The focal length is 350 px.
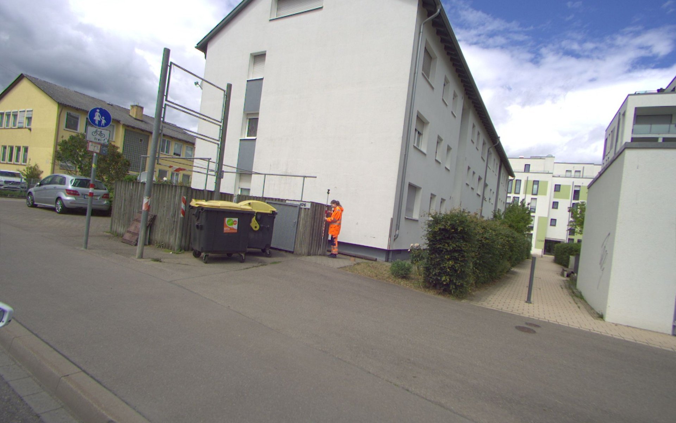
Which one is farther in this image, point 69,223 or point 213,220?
point 69,223

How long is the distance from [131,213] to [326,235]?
5664 millimetres

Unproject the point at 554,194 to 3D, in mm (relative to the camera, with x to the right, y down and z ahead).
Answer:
(36770, -4399, 59435)

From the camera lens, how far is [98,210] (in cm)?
1469

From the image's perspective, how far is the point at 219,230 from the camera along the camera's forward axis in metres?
7.69

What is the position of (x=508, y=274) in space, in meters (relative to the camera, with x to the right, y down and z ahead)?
(7.63, 2.34, 15.67)

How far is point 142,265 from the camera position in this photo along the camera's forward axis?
687cm

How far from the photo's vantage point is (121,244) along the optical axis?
9.04 m

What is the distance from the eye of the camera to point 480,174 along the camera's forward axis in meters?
25.9

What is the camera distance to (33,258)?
6.21 m

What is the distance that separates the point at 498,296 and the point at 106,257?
9.15 meters

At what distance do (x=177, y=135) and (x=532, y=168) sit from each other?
56.7 metres

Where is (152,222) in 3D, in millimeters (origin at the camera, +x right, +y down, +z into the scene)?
(-4843, 44, 9023)

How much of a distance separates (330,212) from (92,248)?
6319 mm

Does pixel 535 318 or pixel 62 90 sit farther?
pixel 62 90

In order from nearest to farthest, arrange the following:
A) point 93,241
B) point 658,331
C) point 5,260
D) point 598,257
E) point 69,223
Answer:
1. point 5,260
2. point 658,331
3. point 93,241
4. point 598,257
5. point 69,223

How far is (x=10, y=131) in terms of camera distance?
1353 inches

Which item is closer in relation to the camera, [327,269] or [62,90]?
[327,269]

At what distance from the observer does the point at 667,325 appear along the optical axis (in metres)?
7.00

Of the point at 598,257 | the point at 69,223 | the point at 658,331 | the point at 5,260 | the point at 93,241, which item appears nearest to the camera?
the point at 5,260

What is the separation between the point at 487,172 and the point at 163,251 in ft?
85.4

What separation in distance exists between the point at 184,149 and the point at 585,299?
41.7 meters

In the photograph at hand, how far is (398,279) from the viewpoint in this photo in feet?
29.1
